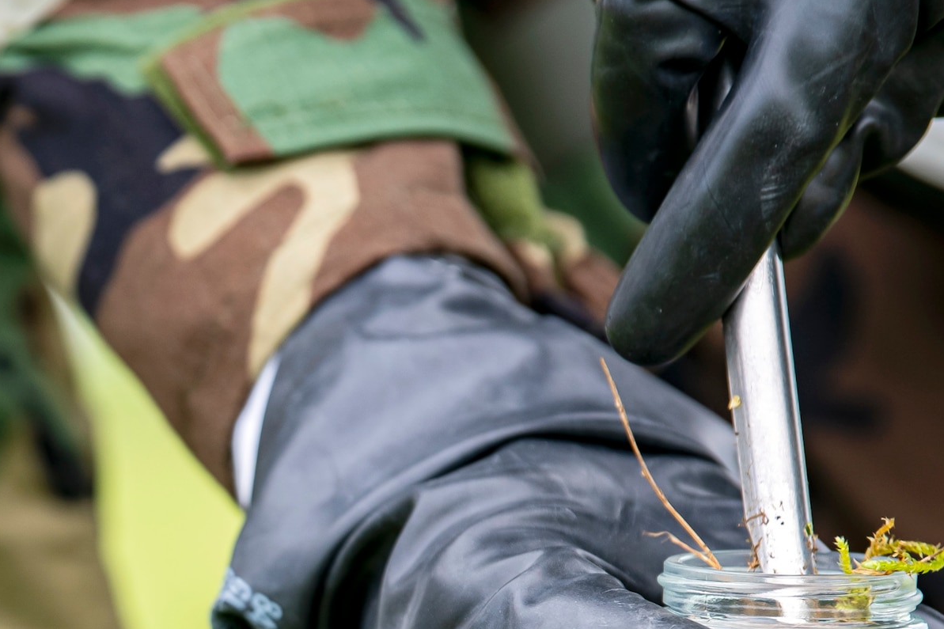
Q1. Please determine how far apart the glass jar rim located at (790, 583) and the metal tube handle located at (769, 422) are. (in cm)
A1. About 4 centimetres.

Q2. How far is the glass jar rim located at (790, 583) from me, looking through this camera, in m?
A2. About 0.39 metres.

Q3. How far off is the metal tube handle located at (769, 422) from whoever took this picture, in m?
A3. About 0.41 metres.

